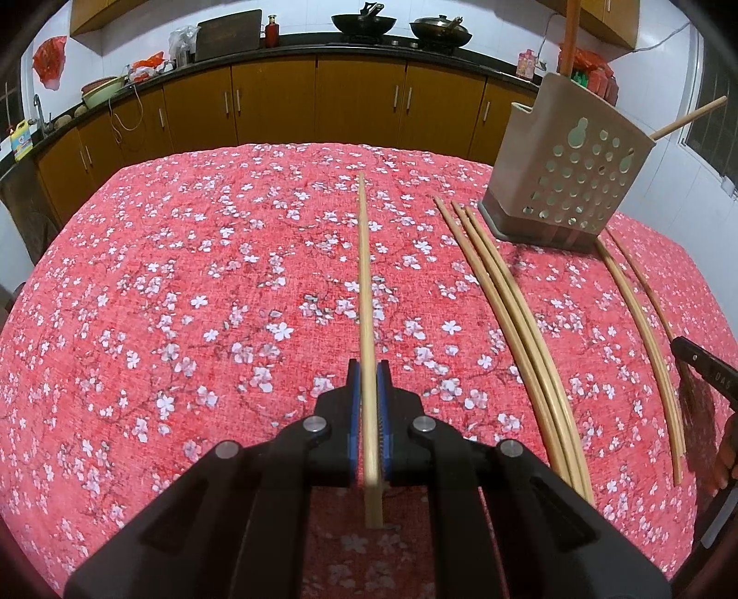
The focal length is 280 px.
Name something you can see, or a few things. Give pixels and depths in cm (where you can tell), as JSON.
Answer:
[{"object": "beige perforated utensil holder", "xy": [572, 175], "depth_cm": 15.8}, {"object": "bamboo chopstick", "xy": [364, 276]}]

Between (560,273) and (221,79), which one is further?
(221,79)

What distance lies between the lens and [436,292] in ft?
0.549

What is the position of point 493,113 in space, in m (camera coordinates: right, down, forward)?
(0.600, -0.900, 1.043)

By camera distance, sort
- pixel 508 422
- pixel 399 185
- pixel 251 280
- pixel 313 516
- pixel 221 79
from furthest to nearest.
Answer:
pixel 221 79 > pixel 399 185 > pixel 251 280 > pixel 508 422 > pixel 313 516

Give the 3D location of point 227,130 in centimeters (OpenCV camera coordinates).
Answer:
(-66.0, -79.9, 103.4)

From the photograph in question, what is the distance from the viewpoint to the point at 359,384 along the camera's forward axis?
0.098m

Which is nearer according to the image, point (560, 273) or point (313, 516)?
point (313, 516)

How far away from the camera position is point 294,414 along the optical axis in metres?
0.114

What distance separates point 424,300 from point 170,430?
153 mm

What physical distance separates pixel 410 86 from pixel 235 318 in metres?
1.271

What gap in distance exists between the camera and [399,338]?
145 millimetres

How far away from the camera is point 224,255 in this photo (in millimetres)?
171

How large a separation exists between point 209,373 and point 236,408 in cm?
2.4

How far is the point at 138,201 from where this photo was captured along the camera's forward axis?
21.3cm

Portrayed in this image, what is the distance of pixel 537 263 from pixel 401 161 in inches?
7.06

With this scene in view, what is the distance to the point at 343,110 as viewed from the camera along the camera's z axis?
3.427ft

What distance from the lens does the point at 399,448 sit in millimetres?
67
